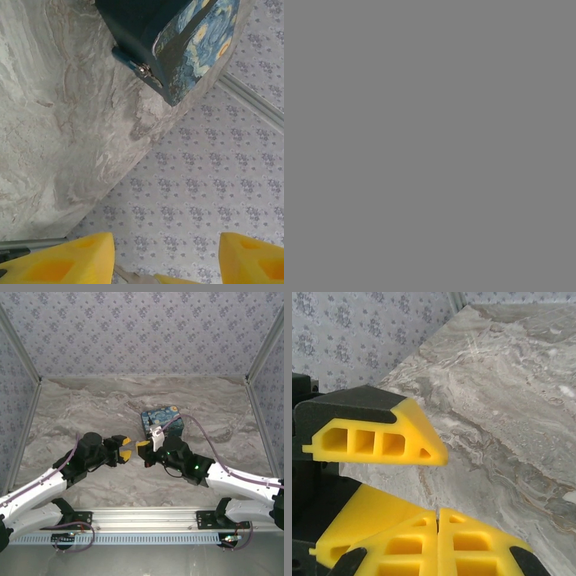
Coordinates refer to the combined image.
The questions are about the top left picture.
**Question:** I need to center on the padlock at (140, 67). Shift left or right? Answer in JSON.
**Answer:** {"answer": "left"}

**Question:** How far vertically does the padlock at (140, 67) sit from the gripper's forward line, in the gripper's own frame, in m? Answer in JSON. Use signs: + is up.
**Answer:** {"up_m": 0.037}

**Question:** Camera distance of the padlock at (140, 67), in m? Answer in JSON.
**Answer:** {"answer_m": 0.282}

